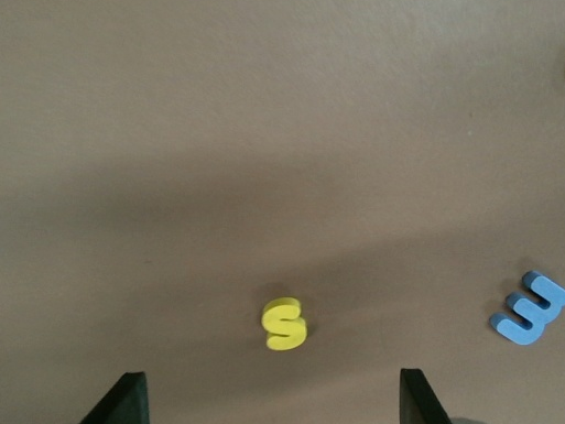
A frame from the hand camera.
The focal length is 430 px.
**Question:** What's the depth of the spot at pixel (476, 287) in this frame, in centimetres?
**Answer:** 21.0

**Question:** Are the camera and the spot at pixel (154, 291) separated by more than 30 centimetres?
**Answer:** no

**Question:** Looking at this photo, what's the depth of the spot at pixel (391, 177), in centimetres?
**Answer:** 19.5

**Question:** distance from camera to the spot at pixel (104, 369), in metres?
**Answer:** 0.217

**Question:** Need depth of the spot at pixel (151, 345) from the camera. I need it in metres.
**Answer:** 0.214

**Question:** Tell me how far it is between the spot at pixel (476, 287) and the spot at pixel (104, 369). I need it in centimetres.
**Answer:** 19.2

